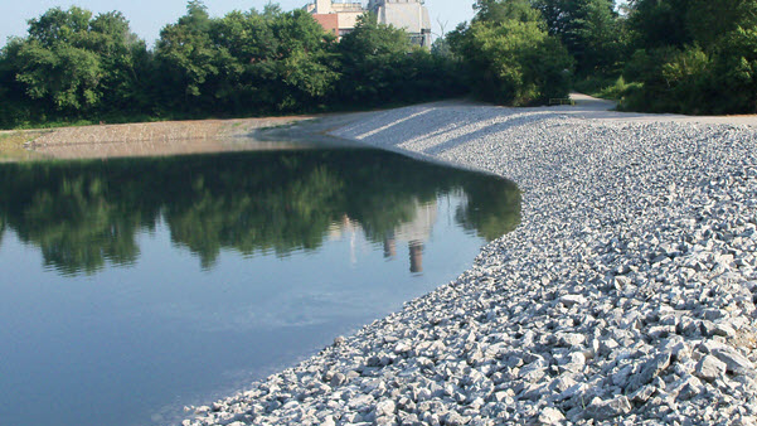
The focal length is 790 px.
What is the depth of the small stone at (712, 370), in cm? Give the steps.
Edge pixels: (698, 362), (720, 376)
Physical span ≈ 19.3 cm
Span in the image = √((720 − 698)² + (376 − 362)²) = 26 px
Depth = focal length × physical span / span in the image = 790 × 19.3 / 26 = 586.4 cm
